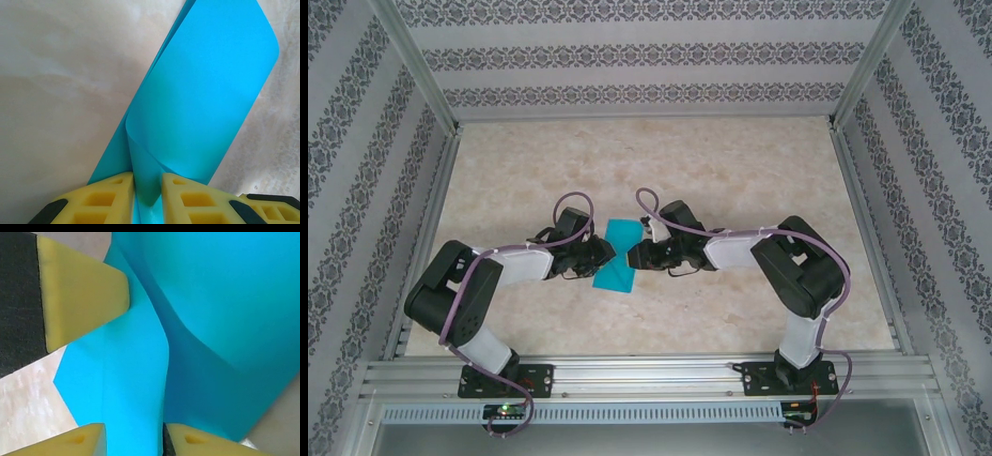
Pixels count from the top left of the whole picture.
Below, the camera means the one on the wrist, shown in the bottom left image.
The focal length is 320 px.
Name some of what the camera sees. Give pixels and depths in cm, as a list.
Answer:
- paper [263,242]: 9.2 cm

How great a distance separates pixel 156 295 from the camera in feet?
0.405

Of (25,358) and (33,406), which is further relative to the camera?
(33,406)

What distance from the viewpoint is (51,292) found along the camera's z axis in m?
0.092

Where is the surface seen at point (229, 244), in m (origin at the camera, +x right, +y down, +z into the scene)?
(0.025, -0.032, 0.100)

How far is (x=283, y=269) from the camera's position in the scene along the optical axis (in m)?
0.089

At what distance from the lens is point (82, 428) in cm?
8.5

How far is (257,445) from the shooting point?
0.100 metres

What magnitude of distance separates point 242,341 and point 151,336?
0.122 ft

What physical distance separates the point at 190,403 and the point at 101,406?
0.054 m

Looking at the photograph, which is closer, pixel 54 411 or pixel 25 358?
pixel 25 358

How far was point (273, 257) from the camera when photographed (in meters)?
0.091

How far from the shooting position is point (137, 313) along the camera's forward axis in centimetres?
12.9

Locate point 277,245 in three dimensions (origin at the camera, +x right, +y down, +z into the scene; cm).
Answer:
(3.6, -2.8, 9.0)

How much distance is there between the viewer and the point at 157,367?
12.3 centimetres

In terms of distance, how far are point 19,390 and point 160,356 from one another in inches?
5.64

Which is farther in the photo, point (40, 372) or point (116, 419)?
point (40, 372)
